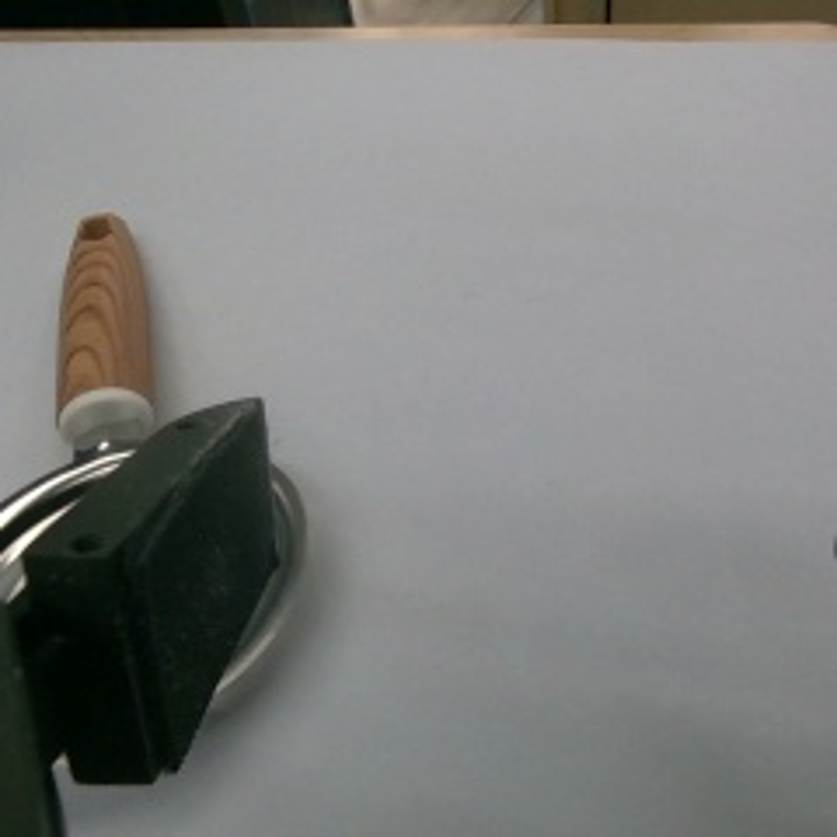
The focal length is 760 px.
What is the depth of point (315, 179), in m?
0.292
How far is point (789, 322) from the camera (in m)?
0.204
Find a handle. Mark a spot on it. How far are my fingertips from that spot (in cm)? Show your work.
Where the fingertips would meet: pixel (574, 462), depth ≈ 11.2 cm
Handle: pixel (102, 406), depth ≈ 17.1 cm
Ahead = object depth − fingertip depth = 17.1 − 11.2 = 5.9 cm
Right of the fingertips ≈ -10.2 cm
Down from the fingertips ≈ -0.9 cm
Total distance = √(ahead² + right² + down²) = √(5.9² + (-10.2)² + (-0.9)²) = 11.8 cm
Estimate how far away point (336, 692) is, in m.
0.137
